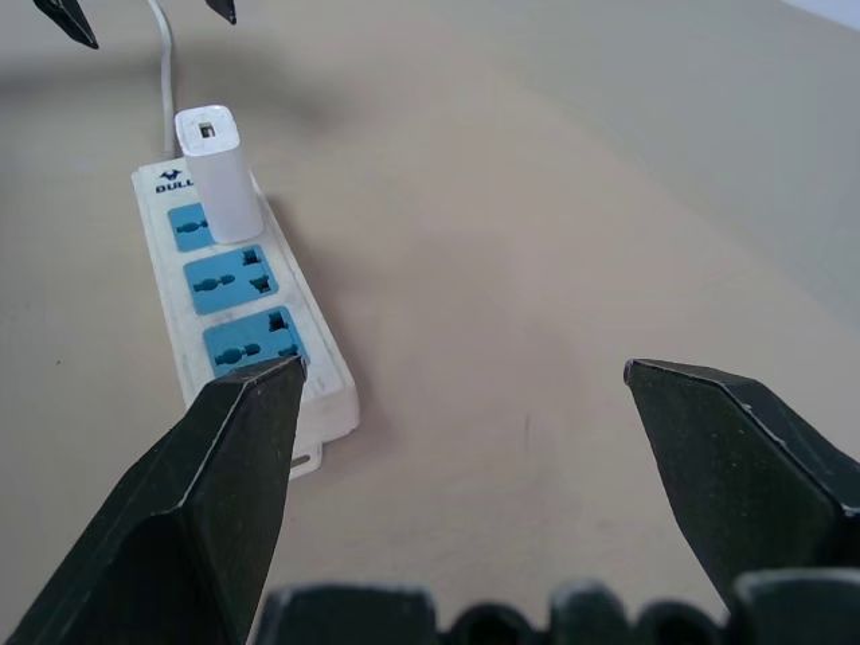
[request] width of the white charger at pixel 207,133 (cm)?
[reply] 2.3 cm
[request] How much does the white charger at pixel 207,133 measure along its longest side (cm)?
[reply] 6.2 cm
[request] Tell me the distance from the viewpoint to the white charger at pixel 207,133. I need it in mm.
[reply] 232 mm
